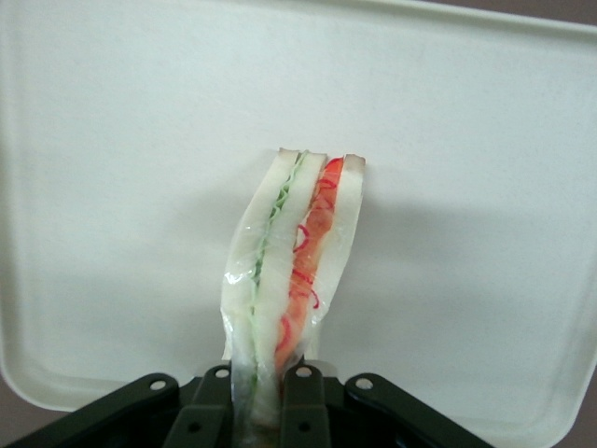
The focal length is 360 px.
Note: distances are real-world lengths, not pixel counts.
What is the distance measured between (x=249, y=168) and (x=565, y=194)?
190 millimetres

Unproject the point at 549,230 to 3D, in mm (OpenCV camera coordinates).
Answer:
(153, 1, 221)

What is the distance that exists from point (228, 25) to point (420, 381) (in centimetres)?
25.2

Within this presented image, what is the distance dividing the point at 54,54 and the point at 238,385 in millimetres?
201

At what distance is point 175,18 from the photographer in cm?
19.1

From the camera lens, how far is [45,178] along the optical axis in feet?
0.697

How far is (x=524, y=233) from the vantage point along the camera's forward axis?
22.2 cm

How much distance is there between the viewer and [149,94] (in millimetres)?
201

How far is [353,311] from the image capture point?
235 millimetres

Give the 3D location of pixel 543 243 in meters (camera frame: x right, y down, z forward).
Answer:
(0.150, 0.009, 0.223)

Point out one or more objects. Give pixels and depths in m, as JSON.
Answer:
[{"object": "wedge", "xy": [291, 280], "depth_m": 0.135}]

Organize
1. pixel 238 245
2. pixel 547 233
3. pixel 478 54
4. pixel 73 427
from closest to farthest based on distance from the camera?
1. pixel 73 427
2. pixel 238 245
3. pixel 478 54
4. pixel 547 233

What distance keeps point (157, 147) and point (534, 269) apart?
0.243m

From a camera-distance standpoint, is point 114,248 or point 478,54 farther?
point 114,248

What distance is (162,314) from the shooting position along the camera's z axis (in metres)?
0.235

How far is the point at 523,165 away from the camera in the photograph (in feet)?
0.693

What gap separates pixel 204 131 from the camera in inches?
8.11

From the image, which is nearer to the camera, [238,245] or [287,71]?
[238,245]
